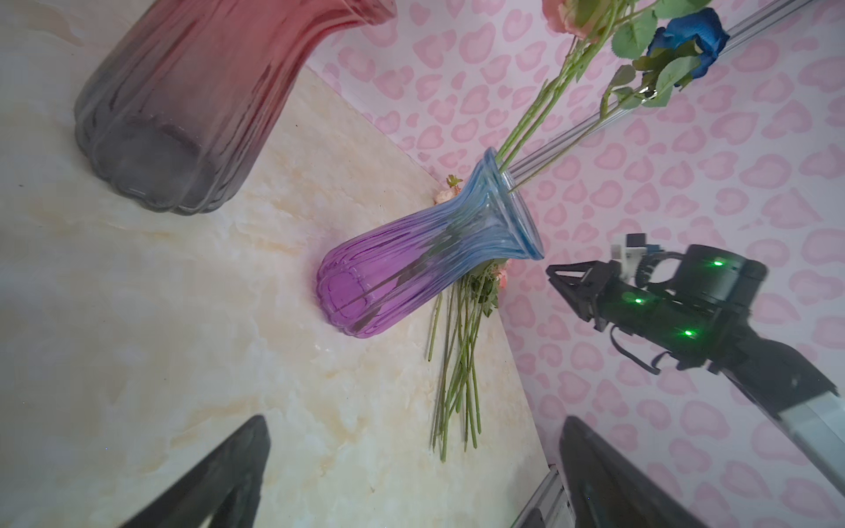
[request] Sweeping a vertical line from the image's left edge toward its right, would it reach the vase at 180,103 before the blue rose at 699,26?
[reply] Yes
[request] In 'the vase at 180,103 is ___ the camera than the blue rose at 699,26', which phrase, farther from or closer to, would make the sentence wrong?
[reply] Farther from
[request] In a 1x2 grid whose cells are indexed by decreasing x, which cell contains the vase at 180,103, column 1 or column 0?
[reply] Column 1
[request] Using clock directions with 12 straight ahead, is the blue rose at 699,26 nearer 9 o'clock or 3 o'clock for someone behind the camera facing the same way?
[reply] 3 o'clock
